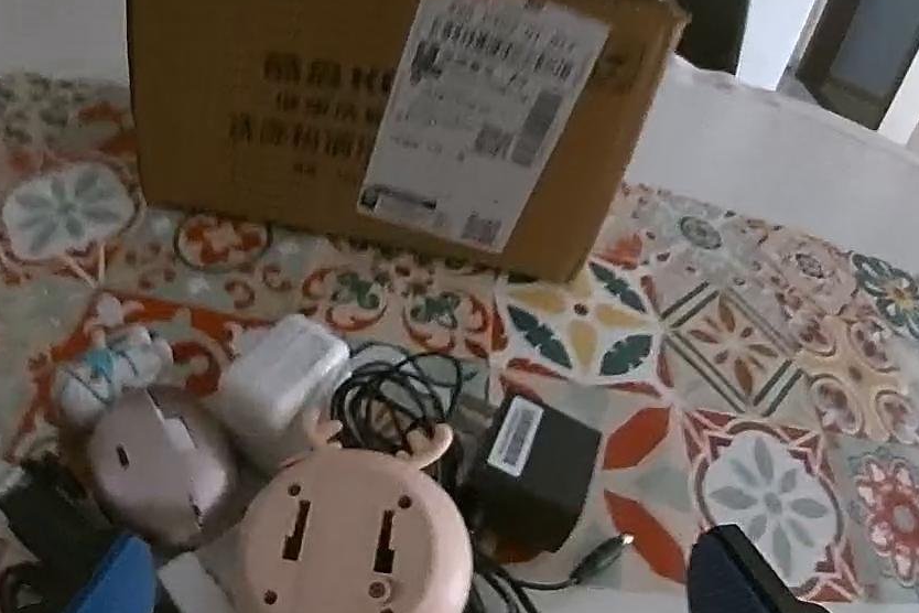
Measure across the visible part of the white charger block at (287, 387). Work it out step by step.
True span ≈ 5.1 cm
Opposite edges: (234, 441), (339, 336)
Span in pixels = √((339 - 234)² + (441 - 336)²) = 148 px
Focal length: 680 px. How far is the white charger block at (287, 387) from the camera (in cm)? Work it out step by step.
Depth = focal length · true span / span in pixels = 680 · 5.1 / 148 = 23.4 cm
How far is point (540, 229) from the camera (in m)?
0.314
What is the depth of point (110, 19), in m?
0.503
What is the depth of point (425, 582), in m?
0.178
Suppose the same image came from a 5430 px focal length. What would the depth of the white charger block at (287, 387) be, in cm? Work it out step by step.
Depth = focal length · true span / span in pixels = 5430 · 5.1 / 148 = 187.1 cm
